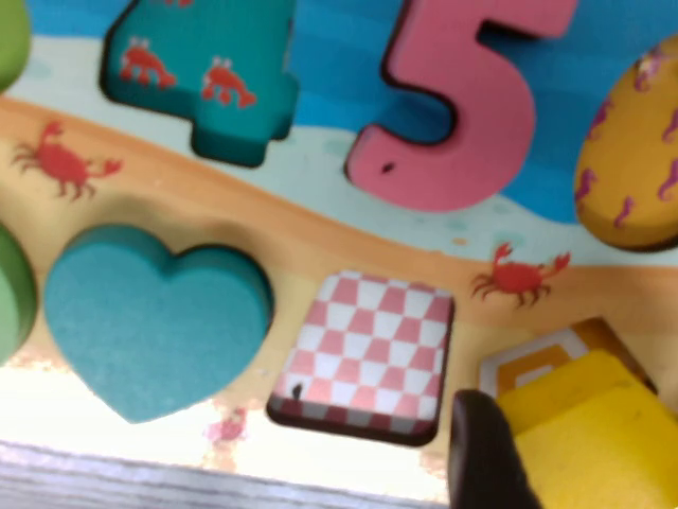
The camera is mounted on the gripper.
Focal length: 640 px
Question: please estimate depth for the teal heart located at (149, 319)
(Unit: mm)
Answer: About 108 millimeters.

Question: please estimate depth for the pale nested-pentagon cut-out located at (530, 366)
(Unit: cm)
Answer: About 12.3 centimeters.

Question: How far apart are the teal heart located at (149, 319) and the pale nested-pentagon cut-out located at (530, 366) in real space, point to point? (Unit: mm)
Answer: About 71 millimeters.

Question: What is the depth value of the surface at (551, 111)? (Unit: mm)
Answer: About 106 millimeters.

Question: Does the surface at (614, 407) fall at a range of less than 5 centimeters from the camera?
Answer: No.

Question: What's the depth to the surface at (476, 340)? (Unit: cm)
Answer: About 12.3 centimeters.

